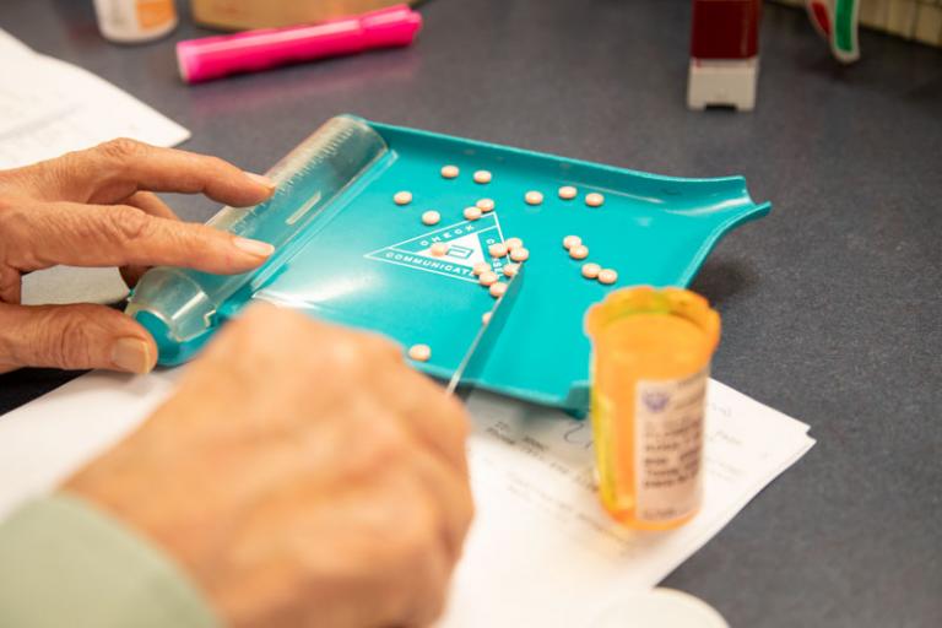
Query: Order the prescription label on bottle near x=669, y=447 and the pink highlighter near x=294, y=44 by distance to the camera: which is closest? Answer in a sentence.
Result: Comparing the prescription label on bottle near x=669, y=447 with the pink highlighter near x=294, y=44, the nearer to the camera is the prescription label on bottle.
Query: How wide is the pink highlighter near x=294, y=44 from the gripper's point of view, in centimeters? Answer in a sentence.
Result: The true width of the pink highlighter near x=294, y=44 is 1.5 centimeters.
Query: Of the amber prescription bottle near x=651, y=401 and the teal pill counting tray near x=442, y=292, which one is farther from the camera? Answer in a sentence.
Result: Of the two, the teal pill counting tray near x=442, y=292 and the amber prescription bottle near x=651, y=401, the farther is the teal pill counting tray.
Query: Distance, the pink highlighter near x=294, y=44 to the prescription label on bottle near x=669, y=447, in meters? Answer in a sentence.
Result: The actual distance between the pink highlighter near x=294, y=44 and the prescription label on bottle near x=669, y=447 is close to 0.364 meters.
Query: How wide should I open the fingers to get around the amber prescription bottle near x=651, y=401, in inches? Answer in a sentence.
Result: The estimated width of the amber prescription bottle near x=651, y=401 is 1.3 inches.
